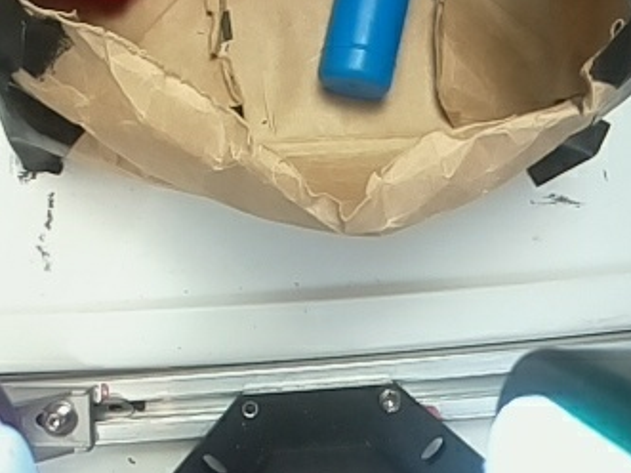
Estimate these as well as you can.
Depth of the surface at (35,281) from the viewer?
(A) 14.1 cm
(B) 19.9 cm
(C) 28.0 cm
Answer:
C
What distance separates the solid bright blue plastic bottle seen at (372,4) from the camera?
(A) 26.9 cm
(B) 15.3 cm
(C) 47.3 cm
Answer:
A
Does the crumpled brown paper basin seen at (292,189) appear closer to the camera than the white plastic tray seen at (292,292) in this picture?
(A) Yes
(B) No
Answer:
A
Range to the surface at (319,380)?
(A) 54.5 cm
(B) 101.5 cm
(C) 29.2 cm
Answer:
C
What depth would a depth sensor at the camera report for the surface at (460,275)?
(A) 48.6 cm
(B) 79.2 cm
(C) 29.8 cm
Answer:
C
